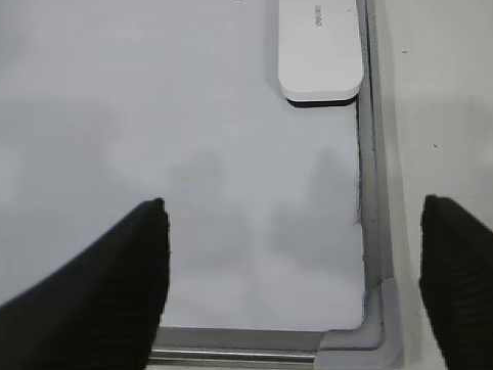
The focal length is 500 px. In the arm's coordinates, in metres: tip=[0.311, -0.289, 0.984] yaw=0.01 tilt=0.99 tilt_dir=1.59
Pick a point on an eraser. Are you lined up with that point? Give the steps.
Eraser: pixel (321, 40)
Spot straight below the gripper: (294, 348)
Gap right in the picture ~ 0.023 m
Gap up in the picture ~ 0.202 m
Picture right, in the arm's axes = (cos(yaw), sin(yaw)) = (cos(0.01), sin(0.01)) = (1.000, 0.010)
Picture up, in the arm's axes = (-sin(yaw), cos(yaw)) = (-0.010, 1.000)
Move = gap right * picture right + gap up * picture up = 0.023 * (1.000, 0.010) + 0.202 * (-0.010, 1.000) = (0.021, 0.202) m
New position = tip + move = (0.311, -0.289) + (0.021, 0.202) = (0.332, -0.087) m
Distance to move = sqrt(0.021**2 + 0.202**2) = 0.203 m
Lined up (within 0.02 m)? 0.203 >= 0.02, so no
